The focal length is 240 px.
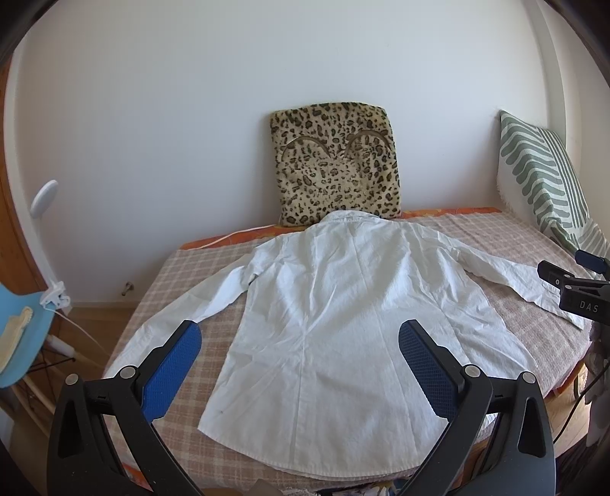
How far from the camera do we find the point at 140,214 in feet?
2.351

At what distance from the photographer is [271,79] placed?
1.763 feet

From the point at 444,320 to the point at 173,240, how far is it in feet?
2.796

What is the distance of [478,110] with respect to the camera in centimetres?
56.0

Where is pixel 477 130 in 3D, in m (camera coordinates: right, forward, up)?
(0.656, 0.598, 0.464)

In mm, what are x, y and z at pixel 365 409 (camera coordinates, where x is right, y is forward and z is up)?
(73, 220, -179)

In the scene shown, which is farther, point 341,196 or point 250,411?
point 341,196

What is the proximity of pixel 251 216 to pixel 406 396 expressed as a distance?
0.663m

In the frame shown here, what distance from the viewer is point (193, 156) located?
637 millimetres

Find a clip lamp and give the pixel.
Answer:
[44, 198]

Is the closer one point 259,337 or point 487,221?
point 259,337

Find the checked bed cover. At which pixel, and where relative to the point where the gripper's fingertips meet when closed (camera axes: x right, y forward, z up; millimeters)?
(191, 275), offset (-270, 396, -16)

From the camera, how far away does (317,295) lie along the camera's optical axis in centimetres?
39.5

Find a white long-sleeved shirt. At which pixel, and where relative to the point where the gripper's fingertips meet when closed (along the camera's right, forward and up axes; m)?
[328, 305], offset (0.043, 0.242, -0.048)

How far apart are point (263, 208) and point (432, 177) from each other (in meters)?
0.590

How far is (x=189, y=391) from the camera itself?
26.5 centimetres

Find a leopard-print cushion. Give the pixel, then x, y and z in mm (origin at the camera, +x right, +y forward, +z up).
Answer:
[336,168], at (97, 630, 244)

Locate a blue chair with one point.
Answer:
(39, 324)

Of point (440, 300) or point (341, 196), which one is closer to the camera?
point (440, 300)

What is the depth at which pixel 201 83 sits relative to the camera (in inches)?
20.62

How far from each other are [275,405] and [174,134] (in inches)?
30.11

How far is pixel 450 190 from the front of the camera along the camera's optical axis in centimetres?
71.4
